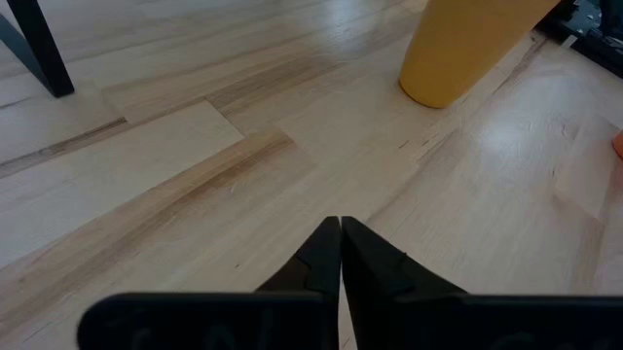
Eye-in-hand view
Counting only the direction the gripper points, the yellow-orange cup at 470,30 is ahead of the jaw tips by 14 cm.
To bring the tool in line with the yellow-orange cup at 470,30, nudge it right.
